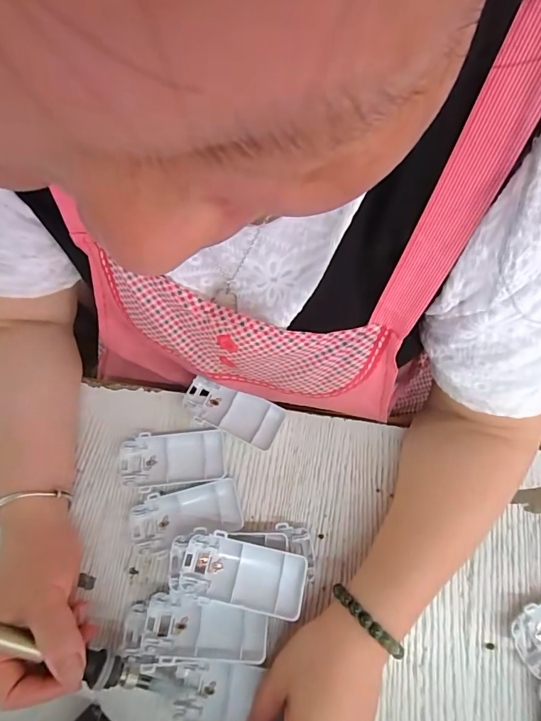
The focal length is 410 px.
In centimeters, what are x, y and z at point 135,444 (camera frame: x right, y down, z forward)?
(-12.4, 7.7, 38.1)

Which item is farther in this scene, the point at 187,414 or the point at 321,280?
the point at 187,414

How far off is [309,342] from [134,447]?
0.666 ft

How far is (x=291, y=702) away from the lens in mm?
271

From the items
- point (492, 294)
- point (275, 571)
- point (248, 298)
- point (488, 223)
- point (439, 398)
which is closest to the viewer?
point (488, 223)

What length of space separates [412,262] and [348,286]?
37mm

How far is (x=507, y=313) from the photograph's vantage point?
0.754 ft

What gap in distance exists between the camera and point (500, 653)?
1.089ft

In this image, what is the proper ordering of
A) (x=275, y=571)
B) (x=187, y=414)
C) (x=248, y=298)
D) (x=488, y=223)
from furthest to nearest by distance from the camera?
(x=187, y=414), (x=275, y=571), (x=248, y=298), (x=488, y=223)

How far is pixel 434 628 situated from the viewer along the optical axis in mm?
338

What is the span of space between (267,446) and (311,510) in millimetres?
69

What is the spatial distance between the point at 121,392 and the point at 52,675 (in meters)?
0.222

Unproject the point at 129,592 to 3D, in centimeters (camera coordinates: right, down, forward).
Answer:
(-11.9, 19.5, 34.8)

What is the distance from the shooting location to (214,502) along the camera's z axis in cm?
36.5

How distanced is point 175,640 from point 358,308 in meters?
0.282

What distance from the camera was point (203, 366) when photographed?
347 millimetres

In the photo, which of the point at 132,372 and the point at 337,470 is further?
the point at 132,372

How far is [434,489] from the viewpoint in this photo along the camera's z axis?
32.4 centimetres

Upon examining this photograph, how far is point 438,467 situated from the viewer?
0.329m

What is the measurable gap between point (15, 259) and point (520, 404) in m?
0.375

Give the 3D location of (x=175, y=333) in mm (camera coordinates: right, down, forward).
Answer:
(-74, -21, 325)

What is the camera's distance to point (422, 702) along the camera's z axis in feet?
1.052
